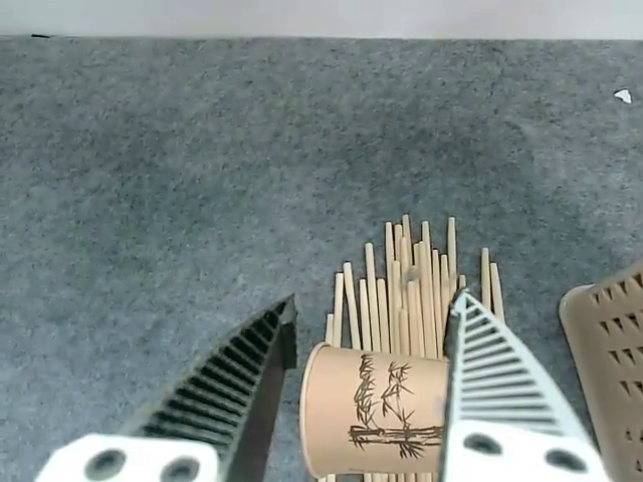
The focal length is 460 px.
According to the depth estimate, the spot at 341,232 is 351 millimetres from the camera.
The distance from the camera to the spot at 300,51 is 402 millimetres.
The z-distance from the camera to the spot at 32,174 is 368 millimetres.
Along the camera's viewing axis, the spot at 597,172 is 353 millimetres out.
